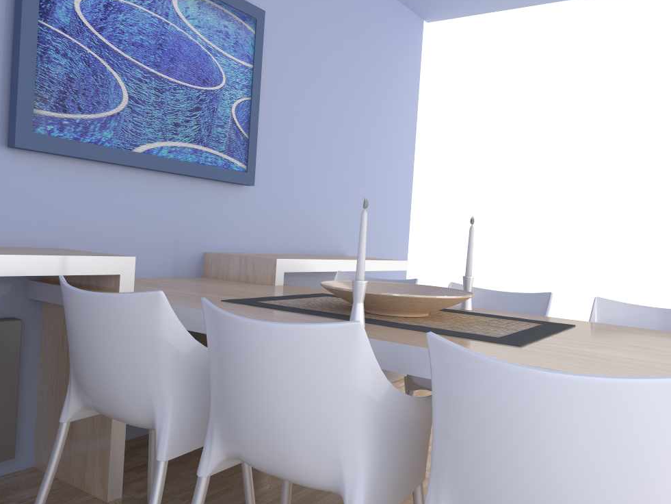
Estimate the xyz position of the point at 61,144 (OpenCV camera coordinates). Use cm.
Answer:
(-102, -40, 225)

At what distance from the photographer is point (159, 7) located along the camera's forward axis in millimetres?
2584

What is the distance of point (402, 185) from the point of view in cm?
464

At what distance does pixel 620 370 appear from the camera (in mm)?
1229

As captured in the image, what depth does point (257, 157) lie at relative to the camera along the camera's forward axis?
10.7ft

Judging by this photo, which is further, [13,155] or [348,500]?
[13,155]

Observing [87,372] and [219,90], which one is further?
[219,90]

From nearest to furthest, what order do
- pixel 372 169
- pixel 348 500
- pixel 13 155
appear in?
1. pixel 348 500
2. pixel 13 155
3. pixel 372 169

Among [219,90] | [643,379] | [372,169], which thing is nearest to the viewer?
[643,379]

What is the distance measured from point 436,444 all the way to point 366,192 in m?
3.21

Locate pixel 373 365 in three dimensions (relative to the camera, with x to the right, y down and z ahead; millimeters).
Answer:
(75, 225, 1206)

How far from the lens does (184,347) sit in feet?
5.08

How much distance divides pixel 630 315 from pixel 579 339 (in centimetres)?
77

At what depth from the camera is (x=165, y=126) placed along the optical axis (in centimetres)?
265

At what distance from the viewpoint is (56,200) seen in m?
2.33

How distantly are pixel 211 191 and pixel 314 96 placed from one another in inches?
40.6

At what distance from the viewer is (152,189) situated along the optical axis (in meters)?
2.70

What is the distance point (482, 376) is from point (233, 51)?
95.5 inches

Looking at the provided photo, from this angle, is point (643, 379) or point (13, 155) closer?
point (643, 379)

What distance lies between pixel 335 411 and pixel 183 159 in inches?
72.7

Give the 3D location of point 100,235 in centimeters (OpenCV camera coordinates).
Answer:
(-97, -7, 250)

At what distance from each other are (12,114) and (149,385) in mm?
1209

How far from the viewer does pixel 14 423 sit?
2.16 m
